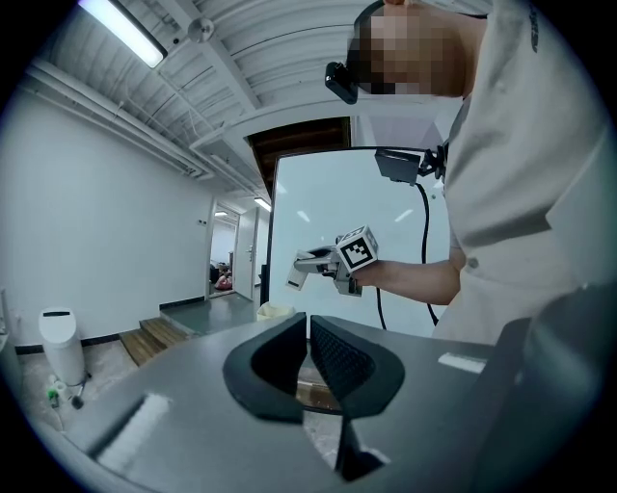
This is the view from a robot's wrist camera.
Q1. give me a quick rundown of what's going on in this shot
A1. A person in a light short-sleeved top is holding a gripper device with a patterned cube on it, in front of a large white panel. Black gripper jaws fill the foreground, and the room behind has pale walls, exposed ceiling pipes and a couple of wooden steps. There's also a white toilet-like fixture off to the left.

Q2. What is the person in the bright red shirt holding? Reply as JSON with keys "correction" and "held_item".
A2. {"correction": "the shirt is light off-white, not bright red", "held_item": "a gripper device with a black-and-white patterned cube on it"}

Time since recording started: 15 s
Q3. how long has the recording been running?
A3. It's been running for 15 s.

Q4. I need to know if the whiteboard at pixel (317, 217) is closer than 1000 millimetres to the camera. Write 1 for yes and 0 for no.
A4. 1

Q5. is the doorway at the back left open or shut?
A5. It's open

